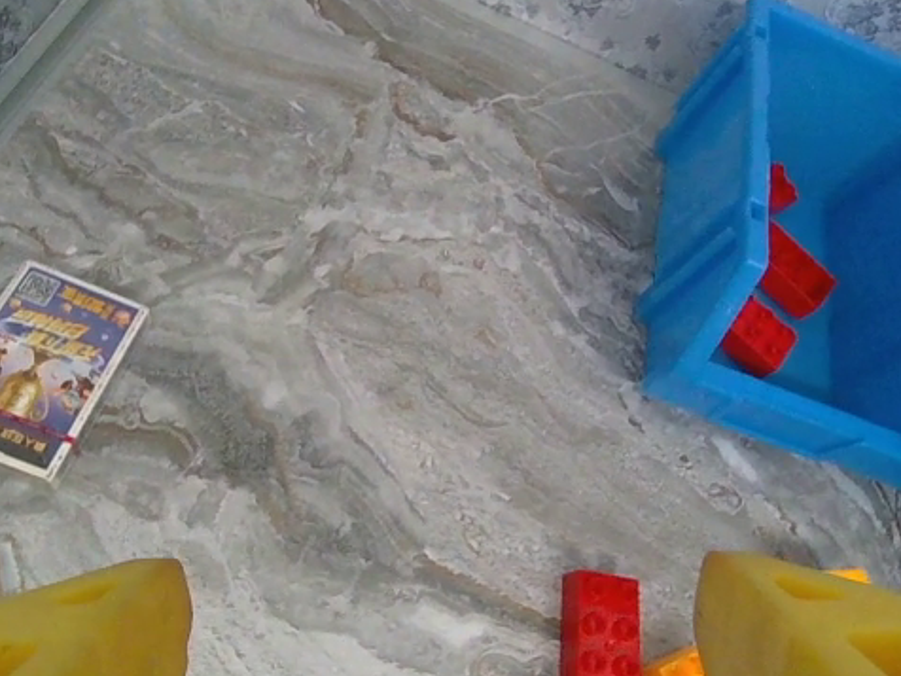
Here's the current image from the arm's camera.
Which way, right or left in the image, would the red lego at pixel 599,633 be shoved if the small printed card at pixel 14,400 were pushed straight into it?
Right
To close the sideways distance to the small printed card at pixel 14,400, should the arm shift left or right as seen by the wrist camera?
Left
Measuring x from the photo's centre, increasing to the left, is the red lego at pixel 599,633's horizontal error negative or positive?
Negative
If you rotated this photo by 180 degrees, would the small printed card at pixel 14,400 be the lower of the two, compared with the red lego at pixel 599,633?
Yes
